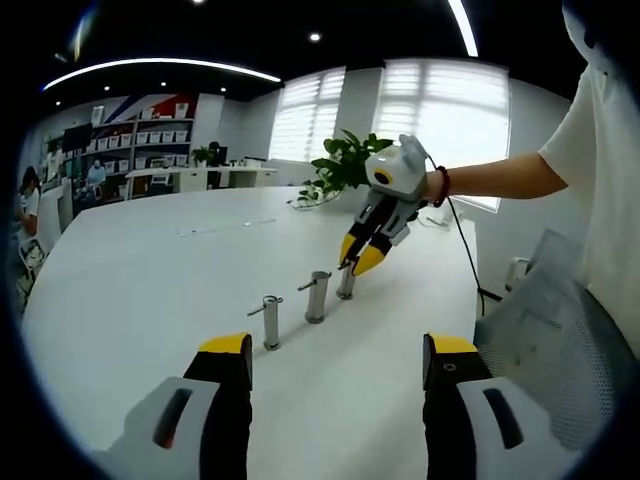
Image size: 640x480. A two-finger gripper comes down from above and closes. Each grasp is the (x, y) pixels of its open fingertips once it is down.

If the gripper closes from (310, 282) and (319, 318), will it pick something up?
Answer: Yes

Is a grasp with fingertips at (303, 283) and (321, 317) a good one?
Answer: Yes

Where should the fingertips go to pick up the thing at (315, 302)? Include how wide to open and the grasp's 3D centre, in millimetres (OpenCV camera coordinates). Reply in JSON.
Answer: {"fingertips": [[294, 286], [342, 306]], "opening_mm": 66, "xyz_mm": [-20, 62, 243]}

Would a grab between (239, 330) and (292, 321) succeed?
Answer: Yes

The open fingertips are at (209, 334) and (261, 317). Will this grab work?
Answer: No

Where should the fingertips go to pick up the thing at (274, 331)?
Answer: [[246, 316], [290, 335]]

